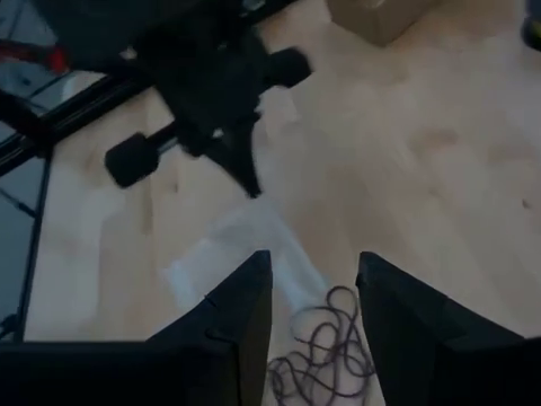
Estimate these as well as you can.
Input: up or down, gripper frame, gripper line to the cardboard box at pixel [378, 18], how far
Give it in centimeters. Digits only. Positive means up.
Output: 10.6
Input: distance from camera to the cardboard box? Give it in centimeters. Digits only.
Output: 39.6
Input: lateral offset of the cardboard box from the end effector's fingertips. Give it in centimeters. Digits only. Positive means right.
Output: 10.2
